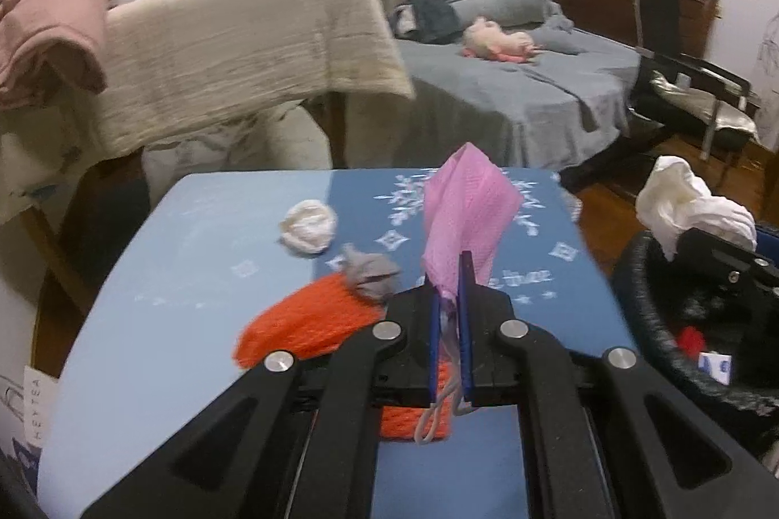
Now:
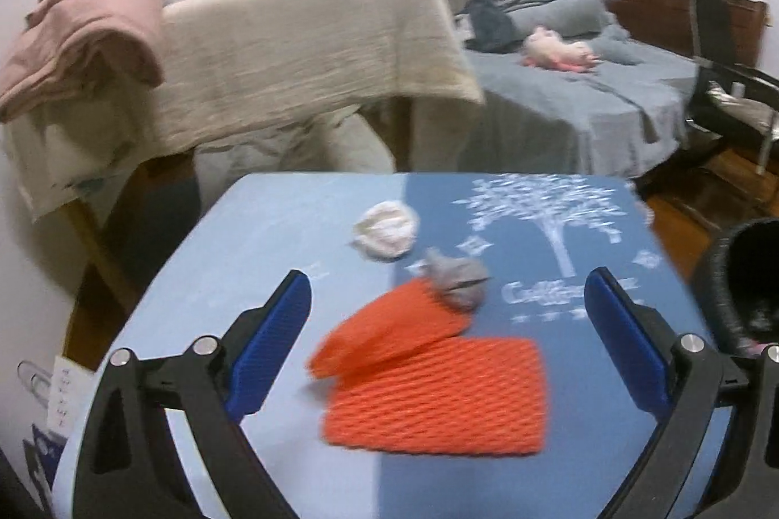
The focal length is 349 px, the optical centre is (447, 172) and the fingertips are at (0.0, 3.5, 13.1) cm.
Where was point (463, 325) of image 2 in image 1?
[373, 317]
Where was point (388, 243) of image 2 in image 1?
[308, 240]
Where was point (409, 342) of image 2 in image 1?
[321, 334]
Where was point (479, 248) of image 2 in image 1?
[395, 243]
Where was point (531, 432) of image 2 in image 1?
[437, 418]
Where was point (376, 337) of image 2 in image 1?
[288, 329]
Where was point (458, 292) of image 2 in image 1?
[367, 286]
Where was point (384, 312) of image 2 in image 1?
[297, 306]
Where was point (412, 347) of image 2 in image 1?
[323, 339]
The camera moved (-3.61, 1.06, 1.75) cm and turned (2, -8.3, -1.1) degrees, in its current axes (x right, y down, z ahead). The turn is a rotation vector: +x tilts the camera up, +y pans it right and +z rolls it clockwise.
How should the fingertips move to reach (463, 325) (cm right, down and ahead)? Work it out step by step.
Same point in image 1: (373, 317)
Lens distortion: too large to triangulate
Depth ~ 25.4 cm
Right of the camera ~ 1.2 cm
Down from the camera ~ 12.0 cm
From the fingertips = (right, down, depth) - fingertips = (1.2, 12.0, 25.4) - (0.0, 3.5, 13.1) = (1.2, 8.5, 12.3) cm
Between the fingers? no
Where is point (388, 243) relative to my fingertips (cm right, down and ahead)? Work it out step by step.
Same point in image 1: (308, 240)
Lens distortion: too large to triangulate
Depth ~ 32.5 cm
Right of the camera ~ -5.7 cm
Down from the camera ~ 6.8 cm
From the fingertips = (right, down, depth) - fingertips = (-5.7, 6.8, 32.5) - (0.0, 3.5, 13.1) = (-5.7, 3.3, 19.4) cm
Between the fingers? no
